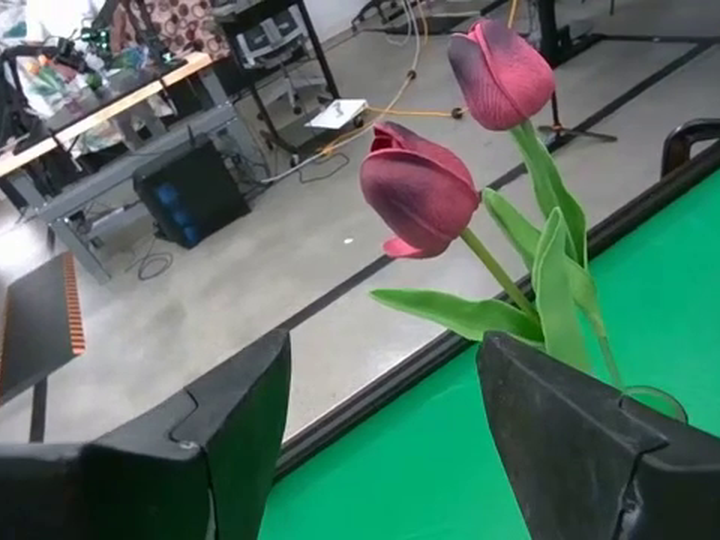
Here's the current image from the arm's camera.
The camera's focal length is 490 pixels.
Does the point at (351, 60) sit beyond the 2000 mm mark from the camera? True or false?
True.

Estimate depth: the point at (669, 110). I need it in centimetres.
~207.1 cm.

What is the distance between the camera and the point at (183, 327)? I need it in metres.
~2.098 m.

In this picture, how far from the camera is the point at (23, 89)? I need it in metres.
~2.581 m.

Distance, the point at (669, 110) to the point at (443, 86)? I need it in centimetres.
~129.1 cm.

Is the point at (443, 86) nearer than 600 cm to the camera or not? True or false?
True.

